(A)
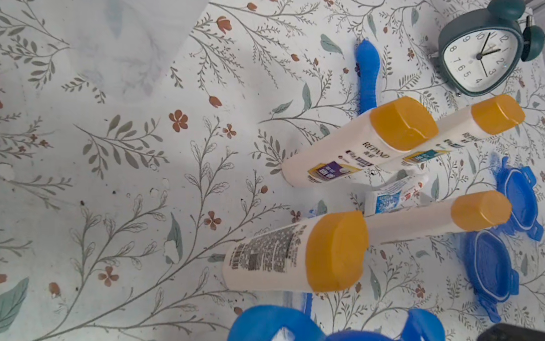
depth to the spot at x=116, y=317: 8 inches
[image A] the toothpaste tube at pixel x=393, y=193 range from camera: 15 inches
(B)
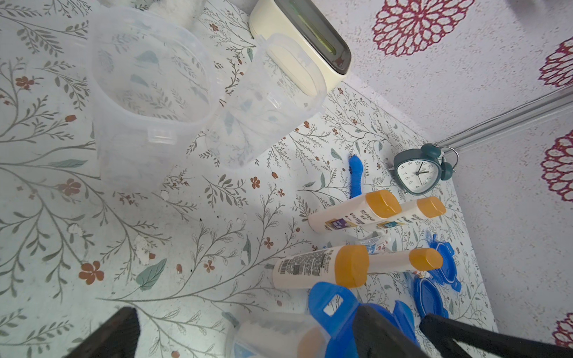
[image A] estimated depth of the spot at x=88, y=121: 9 inches
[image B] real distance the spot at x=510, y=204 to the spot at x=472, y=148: 8 inches
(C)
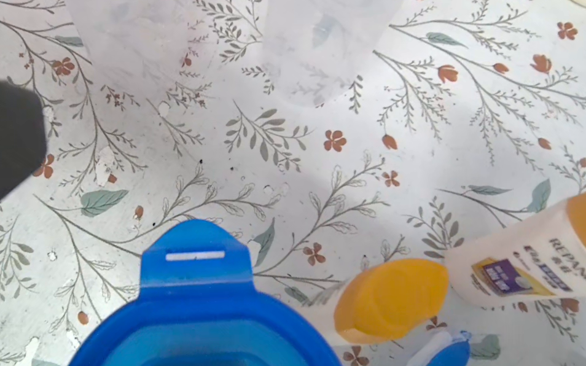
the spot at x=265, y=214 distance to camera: 11 inches
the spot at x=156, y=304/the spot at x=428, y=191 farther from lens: The spot at x=428, y=191
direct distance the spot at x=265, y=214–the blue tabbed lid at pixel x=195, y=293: 7 inches
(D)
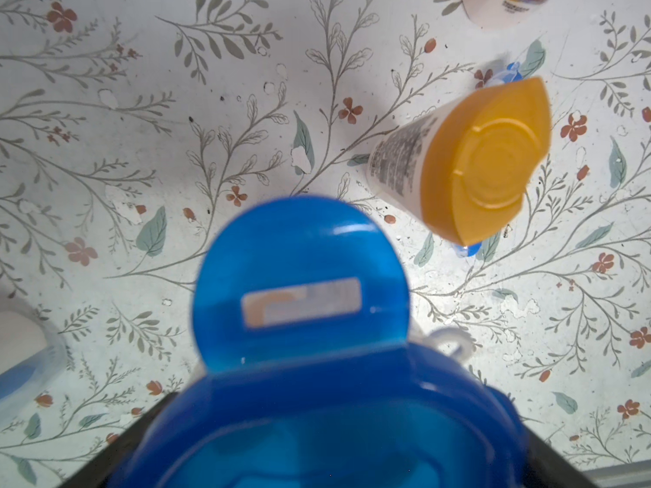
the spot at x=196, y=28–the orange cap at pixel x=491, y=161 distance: 7 inches
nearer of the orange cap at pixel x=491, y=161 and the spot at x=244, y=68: The orange cap at pixel x=491, y=161
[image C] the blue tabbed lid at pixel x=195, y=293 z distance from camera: 4 inches
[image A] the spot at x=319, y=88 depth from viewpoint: 14 inches
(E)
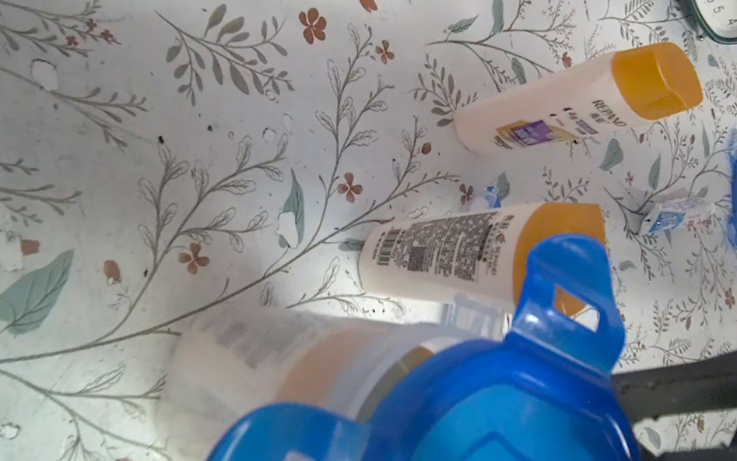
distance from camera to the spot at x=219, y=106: 9 inches
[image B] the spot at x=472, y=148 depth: 33 inches
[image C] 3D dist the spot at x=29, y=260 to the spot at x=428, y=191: 11 inches
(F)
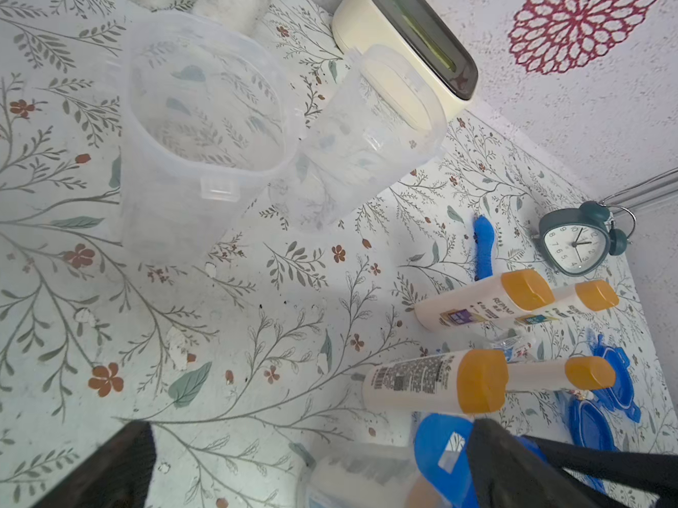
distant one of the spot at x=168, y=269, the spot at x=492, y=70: The spot at x=492, y=70
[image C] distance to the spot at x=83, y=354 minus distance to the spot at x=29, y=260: -5 inches
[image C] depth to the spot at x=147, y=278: 4 inches
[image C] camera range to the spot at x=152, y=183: 11 inches
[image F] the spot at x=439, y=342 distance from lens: 14 inches
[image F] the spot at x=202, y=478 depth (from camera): 8 inches
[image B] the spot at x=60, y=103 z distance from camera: 8 inches
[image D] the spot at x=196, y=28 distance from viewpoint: 7 inches
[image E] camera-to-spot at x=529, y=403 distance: 4 inches
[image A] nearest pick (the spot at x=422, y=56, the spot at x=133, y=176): The spot at x=133, y=176
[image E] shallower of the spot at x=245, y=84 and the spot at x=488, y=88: The spot at x=245, y=84
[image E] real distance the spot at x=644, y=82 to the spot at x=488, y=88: 4 inches
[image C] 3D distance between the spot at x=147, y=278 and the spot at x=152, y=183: 7 inches
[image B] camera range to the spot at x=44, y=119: 7 inches
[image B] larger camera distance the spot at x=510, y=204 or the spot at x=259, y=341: The spot at x=510, y=204
